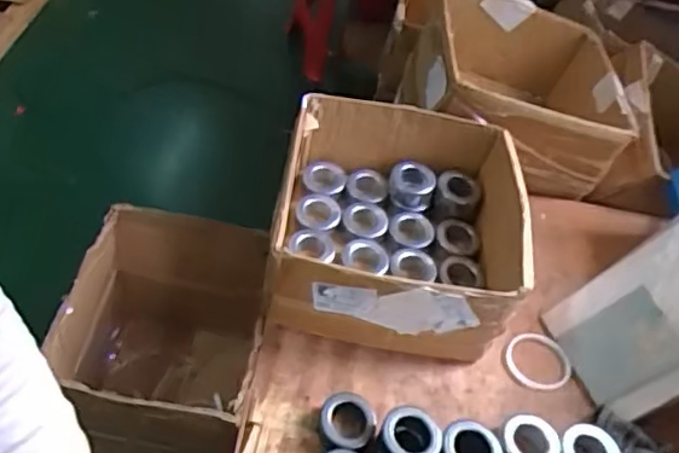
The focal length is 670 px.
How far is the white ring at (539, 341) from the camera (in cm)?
93.7
